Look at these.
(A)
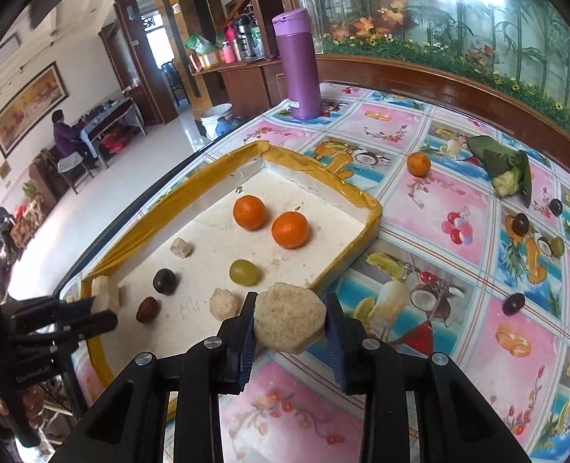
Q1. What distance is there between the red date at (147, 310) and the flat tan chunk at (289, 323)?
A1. 6.8 inches

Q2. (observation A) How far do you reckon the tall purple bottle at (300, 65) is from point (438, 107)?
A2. 11.1 inches

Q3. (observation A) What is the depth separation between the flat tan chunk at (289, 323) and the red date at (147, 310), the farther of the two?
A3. 3.8 inches

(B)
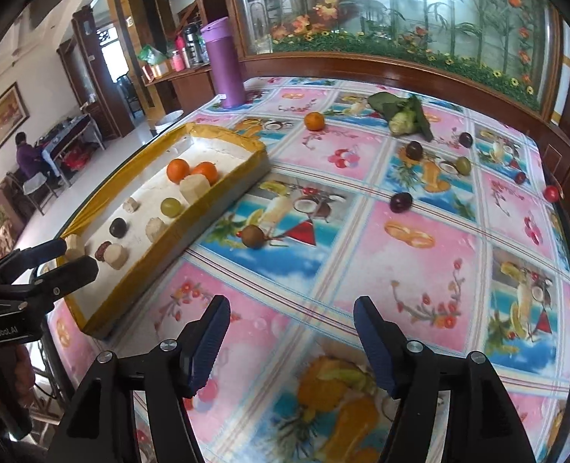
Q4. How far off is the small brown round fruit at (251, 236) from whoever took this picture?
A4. 8.2 inches

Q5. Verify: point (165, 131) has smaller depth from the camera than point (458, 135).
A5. no

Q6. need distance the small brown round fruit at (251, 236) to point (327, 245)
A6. 2.7 inches

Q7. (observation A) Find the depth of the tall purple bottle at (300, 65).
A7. 13.2 inches

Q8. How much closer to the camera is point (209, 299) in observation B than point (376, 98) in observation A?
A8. 8.5 inches

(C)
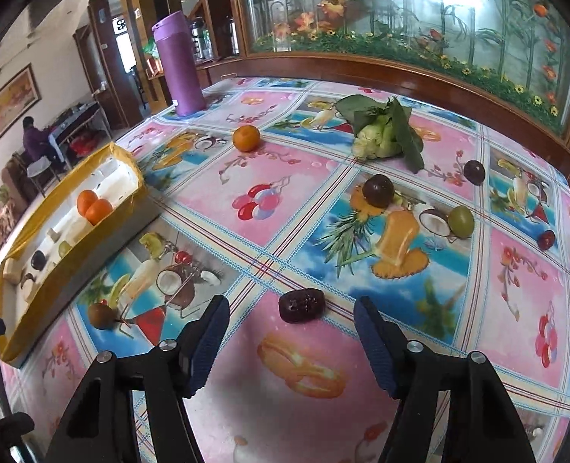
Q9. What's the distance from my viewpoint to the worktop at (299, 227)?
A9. 7.0 inches

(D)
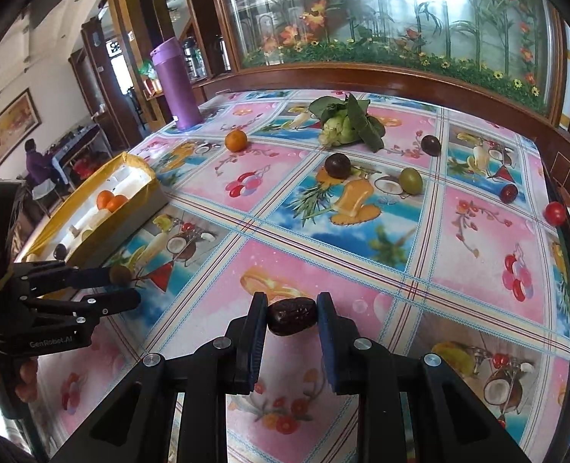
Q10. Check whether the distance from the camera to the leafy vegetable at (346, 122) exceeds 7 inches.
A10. yes

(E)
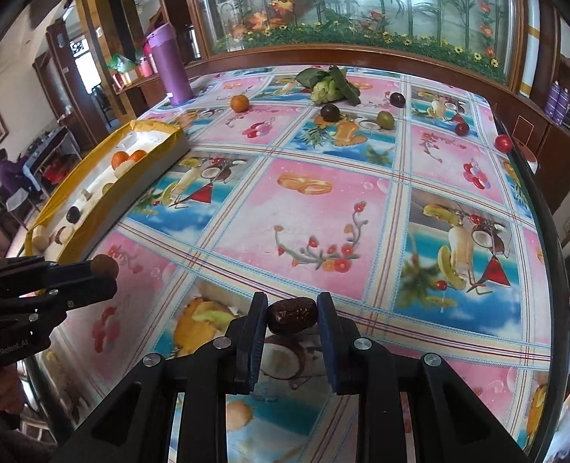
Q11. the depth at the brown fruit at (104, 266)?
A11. 5.0 inches

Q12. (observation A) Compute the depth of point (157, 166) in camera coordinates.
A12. 85.8 inches

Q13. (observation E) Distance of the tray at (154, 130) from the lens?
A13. 12.5 inches

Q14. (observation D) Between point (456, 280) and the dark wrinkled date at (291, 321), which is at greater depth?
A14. point (456, 280)

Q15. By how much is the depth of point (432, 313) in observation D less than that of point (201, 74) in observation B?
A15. 42.8 inches

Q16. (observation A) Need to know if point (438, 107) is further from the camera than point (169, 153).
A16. no

